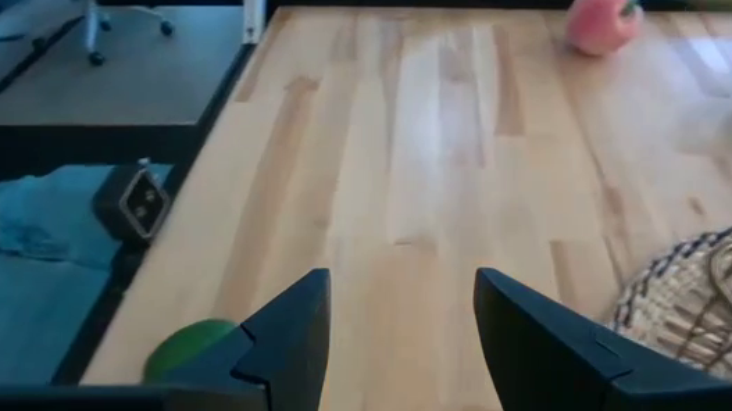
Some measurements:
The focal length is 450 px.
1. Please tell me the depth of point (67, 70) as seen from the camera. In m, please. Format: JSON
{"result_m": 2.349}
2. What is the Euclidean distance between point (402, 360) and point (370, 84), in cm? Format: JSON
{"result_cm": 33.1}
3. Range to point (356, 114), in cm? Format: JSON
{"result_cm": 47.8}
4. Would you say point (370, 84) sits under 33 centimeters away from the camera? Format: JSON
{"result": false}
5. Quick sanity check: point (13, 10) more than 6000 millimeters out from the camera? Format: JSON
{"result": false}
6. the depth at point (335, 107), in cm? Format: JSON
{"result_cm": 48.8}
